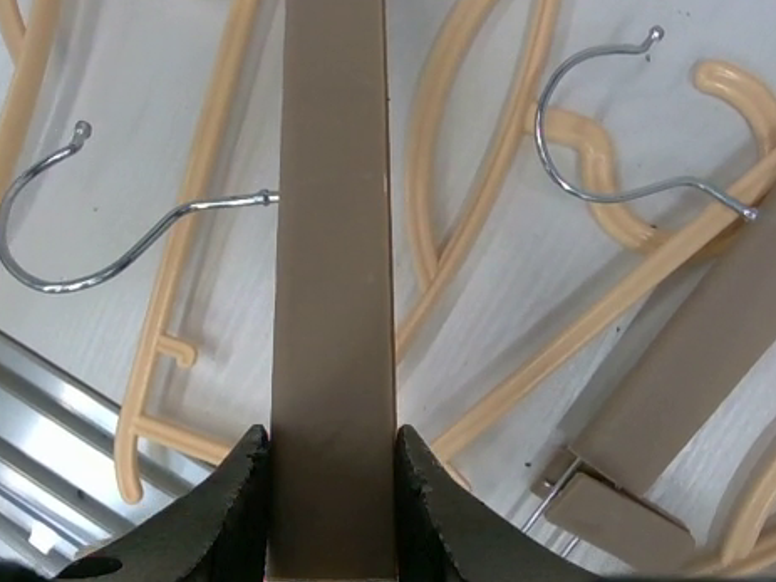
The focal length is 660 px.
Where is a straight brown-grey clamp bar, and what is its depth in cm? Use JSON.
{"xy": [334, 348], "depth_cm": 14.1}
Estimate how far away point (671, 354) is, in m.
0.210
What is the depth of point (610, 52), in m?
0.222
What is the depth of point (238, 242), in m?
0.255
